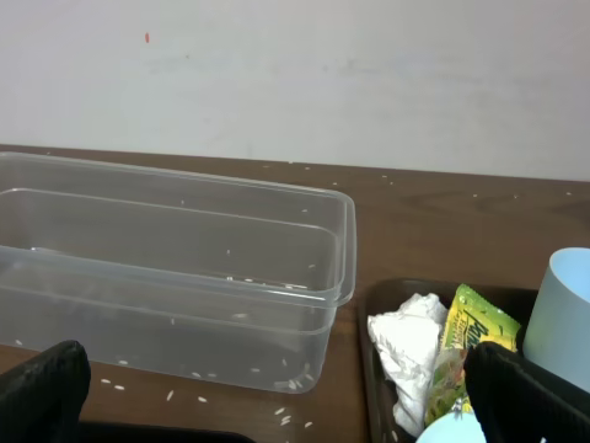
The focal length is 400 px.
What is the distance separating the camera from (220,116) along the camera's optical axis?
582mm

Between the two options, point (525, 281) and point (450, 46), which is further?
point (450, 46)

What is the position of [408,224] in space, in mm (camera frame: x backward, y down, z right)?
(-483, 4, 136)

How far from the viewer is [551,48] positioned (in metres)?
0.539

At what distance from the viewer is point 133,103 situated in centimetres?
57.1

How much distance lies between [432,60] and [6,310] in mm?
551

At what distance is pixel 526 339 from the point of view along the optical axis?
0.308m

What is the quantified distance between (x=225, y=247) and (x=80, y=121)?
1.264ft

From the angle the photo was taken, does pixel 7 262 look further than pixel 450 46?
No

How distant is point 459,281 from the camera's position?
39.7 centimetres

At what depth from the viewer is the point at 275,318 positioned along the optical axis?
23.1cm

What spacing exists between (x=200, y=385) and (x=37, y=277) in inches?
4.98

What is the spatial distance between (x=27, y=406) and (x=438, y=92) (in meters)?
0.595

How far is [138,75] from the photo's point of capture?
552 millimetres

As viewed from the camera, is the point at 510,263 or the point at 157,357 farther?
the point at 510,263

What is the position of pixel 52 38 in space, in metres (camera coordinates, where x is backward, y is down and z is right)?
(-0.527, -0.249, -0.331)

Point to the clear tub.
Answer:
[118, 277]

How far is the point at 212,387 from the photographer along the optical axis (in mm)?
272
